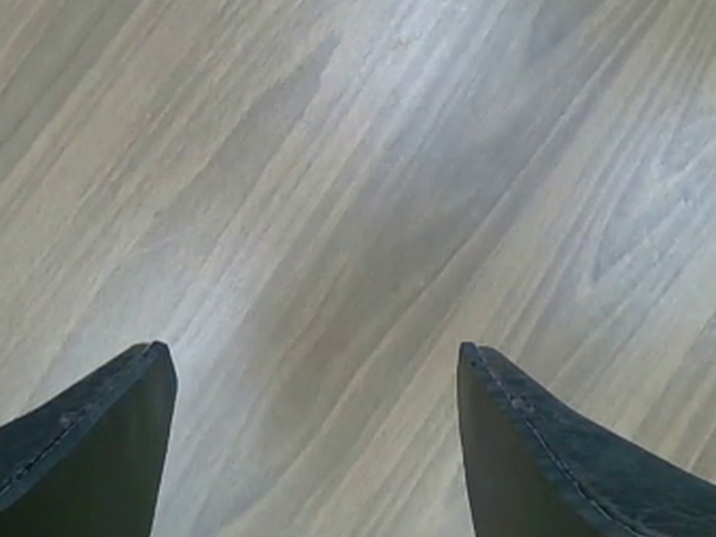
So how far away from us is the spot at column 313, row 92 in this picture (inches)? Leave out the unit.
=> 12.0
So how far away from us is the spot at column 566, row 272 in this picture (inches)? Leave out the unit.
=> 12.1
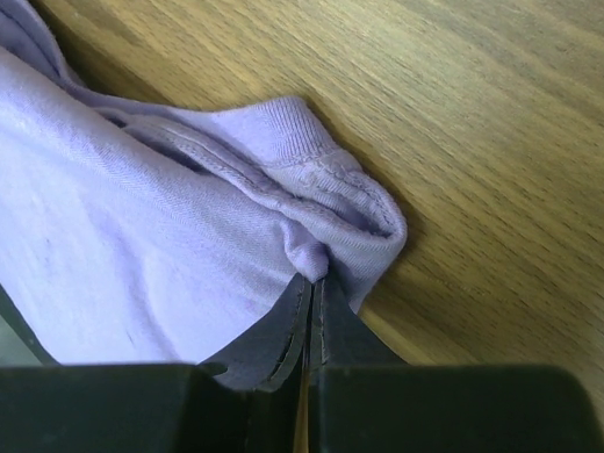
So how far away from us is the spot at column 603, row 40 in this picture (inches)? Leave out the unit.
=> 3.1
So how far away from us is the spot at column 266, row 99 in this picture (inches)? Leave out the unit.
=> 5.3
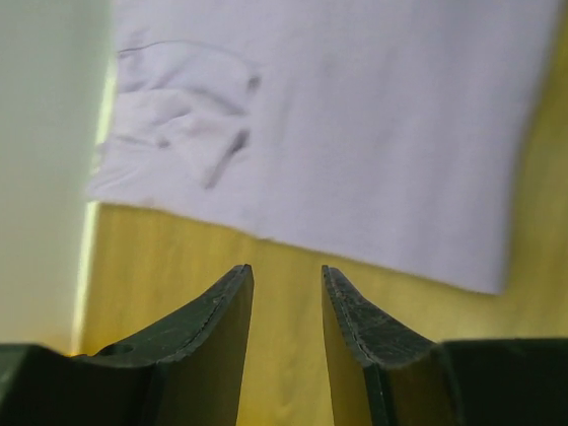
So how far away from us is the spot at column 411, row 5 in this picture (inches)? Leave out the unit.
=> 11.0
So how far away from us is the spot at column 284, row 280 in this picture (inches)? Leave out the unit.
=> 13.0
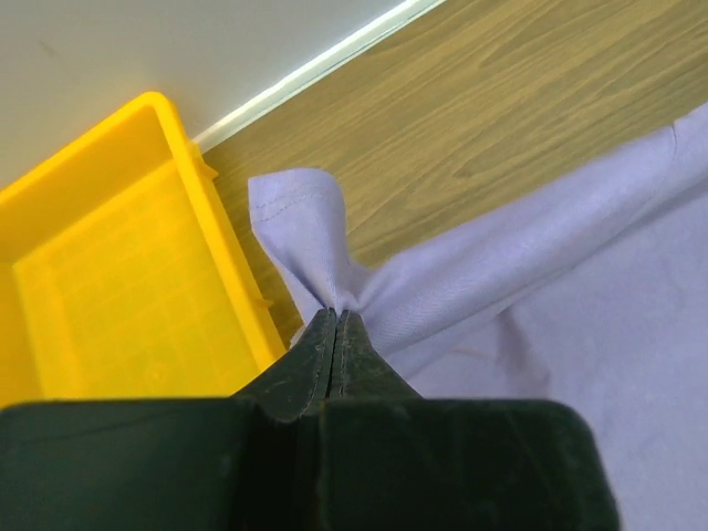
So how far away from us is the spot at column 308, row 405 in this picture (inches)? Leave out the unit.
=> 2.8
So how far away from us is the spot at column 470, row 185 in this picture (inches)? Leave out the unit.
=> 12.5
